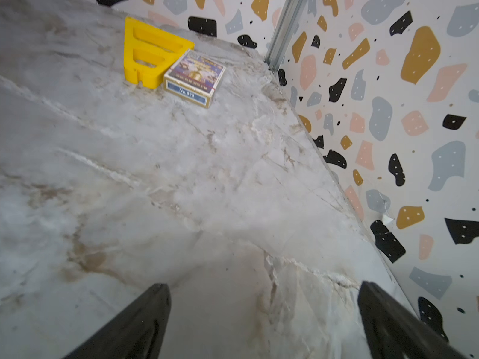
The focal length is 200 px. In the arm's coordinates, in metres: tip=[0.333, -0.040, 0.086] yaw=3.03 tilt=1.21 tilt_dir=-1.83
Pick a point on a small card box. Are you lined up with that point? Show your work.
Small card box: at (195, 77)
Where the gripper would land, going straight down: (229, 320)
Offset right in the image: about -0.084 m
Offset up in the image: about 0.246 m
Image right, in the arm's axes = (cos(yaw), sin(yaw)) = (cos(3.03), sin(3.03)) = (-0.994, 0.111)
Image up, in the arm's axes = (-sin(yaw), cos(yaw)) = (-0.111, -0.994)
Move = offset right * image right + offset up * image up = -0.084 * (-0.994, 0.111) + 0.246 * (-0.111, -0.994) = (0.056, -0.254) m
Target = tip + move = (0.333, -0.040) + (0.056, -0.254) = (0.389, -0.294) m
Distance to move = sqrt(0.056^2 + (-0.254)^2) = 0.260 m
Lined up (within 0.02 m)? 0.260 >= 0.02, so no
